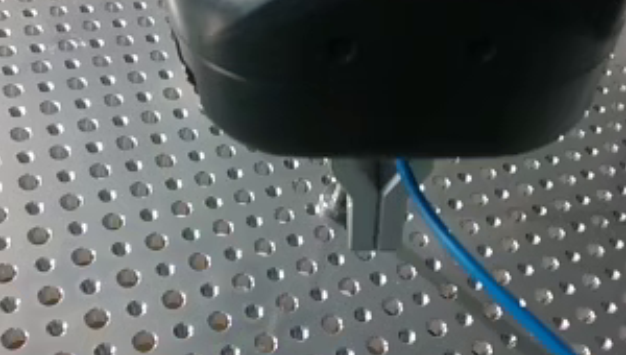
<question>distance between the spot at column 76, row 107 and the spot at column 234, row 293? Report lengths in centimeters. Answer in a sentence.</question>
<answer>The actual distance between the spot at column 76, row 107 and the spot at column 234, row 293 is close to 12.2 centimeters.</answer>
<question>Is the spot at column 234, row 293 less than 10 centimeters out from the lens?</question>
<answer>No.</answer>
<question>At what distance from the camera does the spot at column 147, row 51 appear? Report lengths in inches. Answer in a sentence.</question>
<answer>Seen from the camera, the spot at column 147, row 51 lies at a depth of 13.3 inches.</answer>
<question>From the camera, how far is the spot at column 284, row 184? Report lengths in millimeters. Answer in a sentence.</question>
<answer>Relative to the camera, the spot at column 284, row 184 sits at a depth of 296 millimeters.</answer>
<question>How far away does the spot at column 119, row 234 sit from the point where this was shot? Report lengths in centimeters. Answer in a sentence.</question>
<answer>From the viewpoint of this photo, the spot at column 119, row 234 is 26.2 centimeters away.</answer>
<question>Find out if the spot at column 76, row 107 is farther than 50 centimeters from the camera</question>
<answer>No.</answer>
